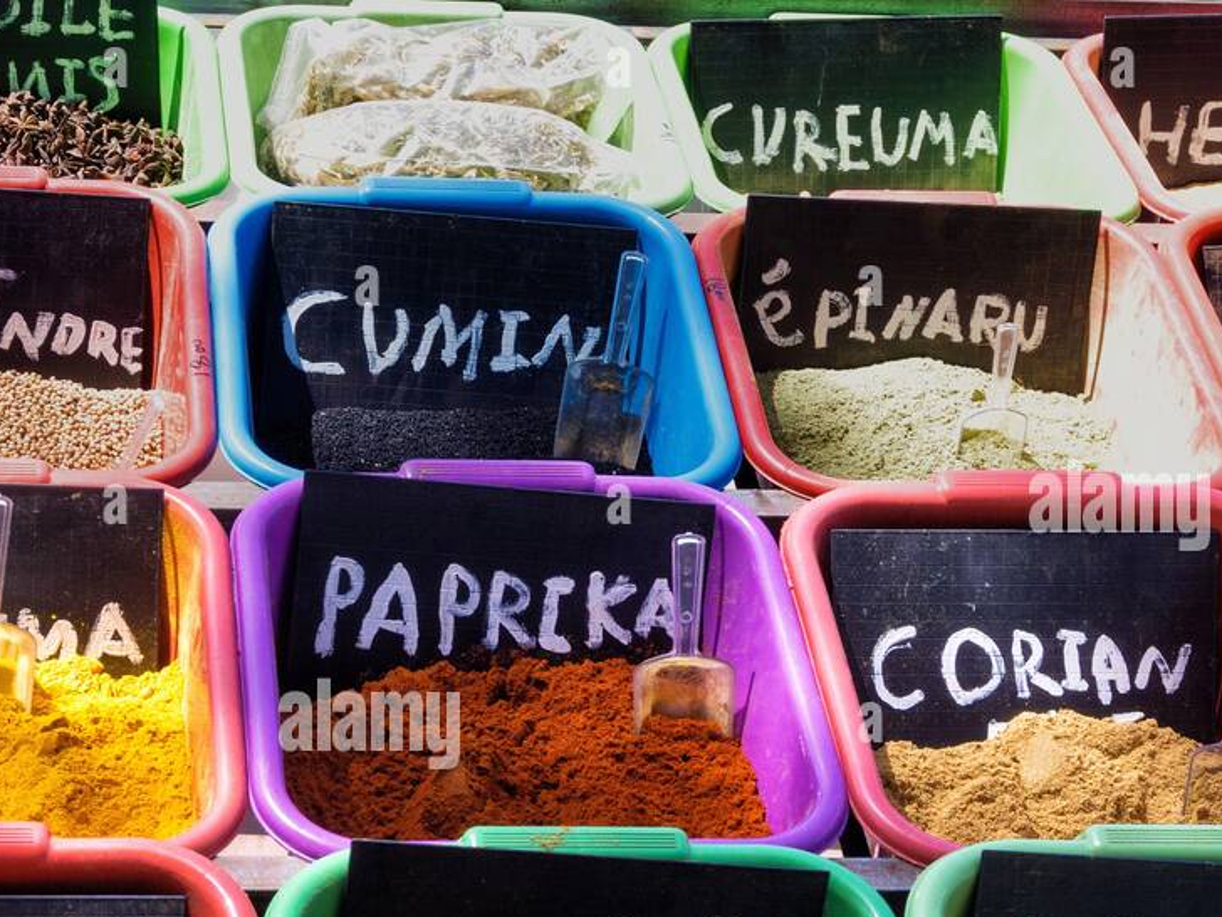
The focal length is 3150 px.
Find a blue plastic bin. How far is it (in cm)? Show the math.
Location: (665, 314)
Edge pixels: (210, 281), (712, 346)
Size in pixels = √((712 - 210)² + (346 - 281)²) = 506 px
Physical size ≈ 31.9 cm
Distance from the camera = focal length × physical size / size in pixels = 3150 × 31.9 / 506 = 198.6 cm
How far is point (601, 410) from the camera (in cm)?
193.7
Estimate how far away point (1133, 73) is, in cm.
226.3
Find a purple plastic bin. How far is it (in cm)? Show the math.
Location: (725, 632)
Edge pixels: (240, 623), (813, 675)
Size in pixels = √((813 - 240)² + (675 - 623)²) = 575 px
Physical size ≈ 31.6 cm
Distance from the camera = focal length × physical size / size in pixels = 3150 × 31.6 / 575 = 173.1 cm
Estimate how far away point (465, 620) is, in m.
1.803
